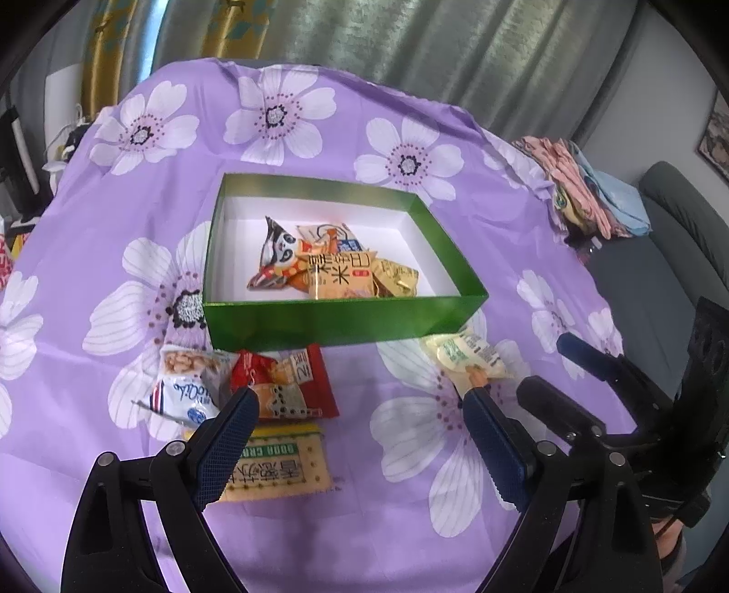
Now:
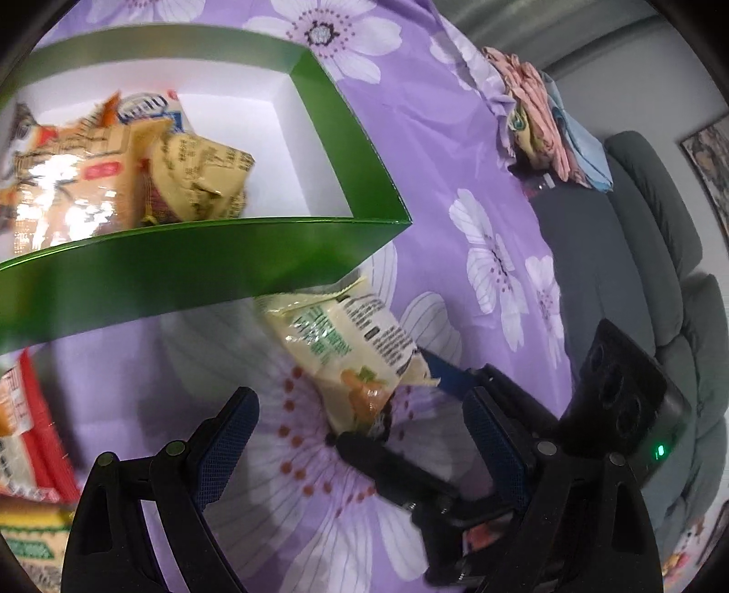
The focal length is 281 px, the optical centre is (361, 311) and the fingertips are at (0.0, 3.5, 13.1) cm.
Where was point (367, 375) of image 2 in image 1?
[476, 367]
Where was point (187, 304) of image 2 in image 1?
[388, 338]
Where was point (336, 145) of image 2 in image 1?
[445, 258]
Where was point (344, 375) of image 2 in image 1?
[466, 368]
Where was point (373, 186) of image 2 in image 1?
[467, 277]
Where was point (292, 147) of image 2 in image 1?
[418, 258]
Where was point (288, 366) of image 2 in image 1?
[438, 369]
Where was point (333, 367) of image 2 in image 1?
[461, 366]
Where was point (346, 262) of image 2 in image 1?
[460, 320]
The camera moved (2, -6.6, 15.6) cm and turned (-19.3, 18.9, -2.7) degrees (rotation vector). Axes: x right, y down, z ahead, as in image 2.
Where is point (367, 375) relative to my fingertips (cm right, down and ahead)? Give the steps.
Match in image 1: (476, 367)
Lens distortion: small
With the camera's turn undone = (476, 367) rotated by (19.3, -18.9, 2.7) degrees = (376, 273)
Disparity in y = 273 - 375 = -102 px
Pixels from centre = 273 - 311 = -38 px
Depth = (focal length · move down - pixels from centre · move ahead) / disparity = (281 · (-6.6) - (-38) · 15.6) / (-102) = (-1854.6 - (-592.8)) / (-102) = -1261.8 / (-102) = 12.4 cm
Right of the camera = (x - centre x) · depth / focal length = (367 - 361) · 12.4 / 281 = 0.3 cm
Down from the camera = (y - centre y) · depth / focal length = (375 - 311) · 12.4 / 281 = 2.8 cm
Offset = (right, down, depth) - fingertips = (0.3, 2.8, 12.4) - (0.0, 3.5, 13.1) = (0.3, -0.7, -0.7) cm
Between the fingers? yes
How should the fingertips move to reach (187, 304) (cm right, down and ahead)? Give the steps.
Match in image 1: (388, 338)
Lens distortion: too large to triangulate
Depth ≈ 11.2 cm
Right of the camera ≈ -8.1 cm
Down from the camera ≈ -0.4 cm
Offset = (right, down, depth) - fingertips = (-8.1, -0.4, 11.2) - (0.0, 3.5, 13.1) = (-8.1, -3.9, -1.9) cm
Between the fingers? no
